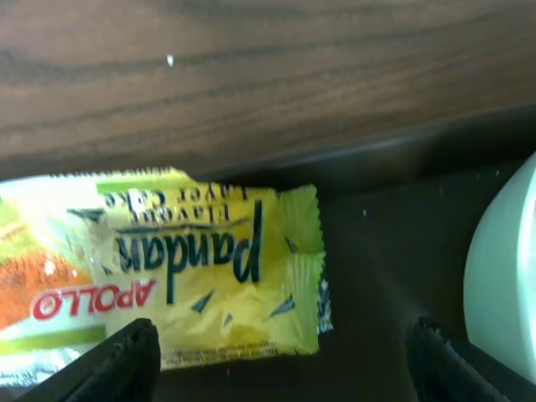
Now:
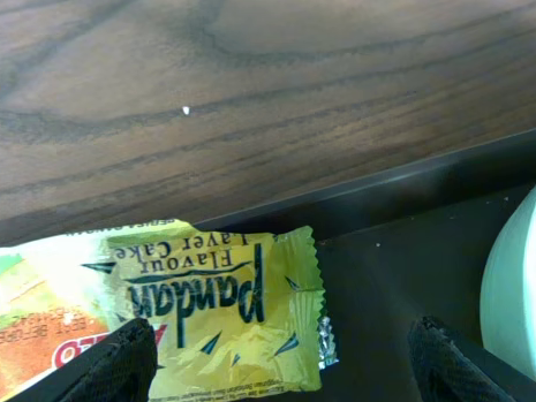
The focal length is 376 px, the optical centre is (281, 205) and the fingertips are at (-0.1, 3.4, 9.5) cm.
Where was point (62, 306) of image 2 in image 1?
[43, 254]
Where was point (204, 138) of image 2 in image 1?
[189, 92]
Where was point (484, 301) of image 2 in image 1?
[469, 274]
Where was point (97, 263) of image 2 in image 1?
[84, 210]
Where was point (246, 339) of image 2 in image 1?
[239, 299]
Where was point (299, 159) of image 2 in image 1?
[287, 121]
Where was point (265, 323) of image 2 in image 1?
[260, 284]
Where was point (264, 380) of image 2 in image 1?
[257, 342]
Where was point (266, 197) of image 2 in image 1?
[259, 154]
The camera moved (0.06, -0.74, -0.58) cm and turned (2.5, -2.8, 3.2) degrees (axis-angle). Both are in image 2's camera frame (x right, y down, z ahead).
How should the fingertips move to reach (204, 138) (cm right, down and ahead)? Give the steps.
In image 1: (189, 92)
Lens distortion: small
With the camera's turn undone = (189, 92) rotated by (-2.5, 2.8, -3.2) degrees = (204, 115)
Disparity in y = 115 - 138 = -23 px
Pixels from centre = 115 - 205 = -90 px
Depth = (focal length * move down - pixels from centre * move ahead) / disparity = (376 * (-0.74) - (-90) * (-0.58)) / (-23) = (-278.24 - 52.2) / (-23) = -330.44 / (-23) = 14.4 cm
Right of the camera = (x - centre x) * depth / focal length = (204 - 281) * 14.4 / 376 = -2.9 cm
Down from the camera = (y - centre y) * depth / focal length = (138 - 205) * 14.4 / 376 = -2.6 cm
From the fingertips = (right, down, depth) - fingertips = (-2.9, -2.6, 14.4) - (-0.1, 3.4, 9.5) = (-2.8, -6.0, 4.9) cm
Between the fingers? no
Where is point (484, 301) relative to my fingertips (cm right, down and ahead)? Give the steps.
In image 1: (469, 274)
Lens distortion: small
With the camera's turn undone = (469, 274) rotated by (-2.5, 2.8, -3.2) degrees = (499, 282)
Disparity in y = 282 - 301 = -19 px
Pixels from centre = 282 - 205 = 77 px
Depth = (focal length * move down - pixels from centre * move ahead) / disparity = (376 * (-0.74) - 77 * (-0.58)) / (-19) = (-278.24 - (-44.66)) / (-19) = -233.58 / (-19) = 12.3 cm
Right of the camera = (x - centre x) * depth / focal length = (484 - 281) * 12.3 / 376 = 6.6 cm
Down from the camera = (y - centre y) * depth / focal length = (301 - 205) * 12.3 / 376 = 3.1 cm
From the fingertips = (right, down, depth) - fingertips = (6.6, 3.1, 12.3) - (-0.1, 3.4, 9.5) = (6.7, -0.3, 2.8) cm
Between the fingers? no
